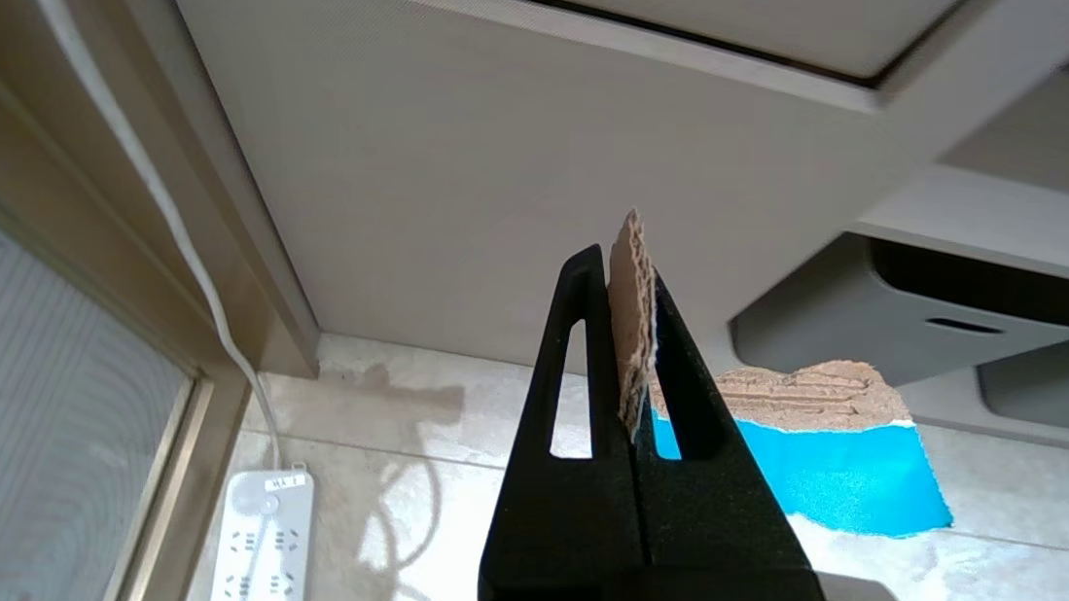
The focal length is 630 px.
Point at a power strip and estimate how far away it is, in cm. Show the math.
Position in the image: (267, 504)
Opposite edges: (219, 540), (307, 548)
Size in pixels = sqrt((307 - 219)**2 + (548 - 540)**2) = 88 px
Physical size ~ 9.0 cm
Distance from the camera = focal length * physical size / size in pixels = 630 * 9.0 / 88 = 64.4 cm
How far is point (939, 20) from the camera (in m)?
0.282
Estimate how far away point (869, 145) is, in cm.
34.7
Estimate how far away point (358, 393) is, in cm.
75.7
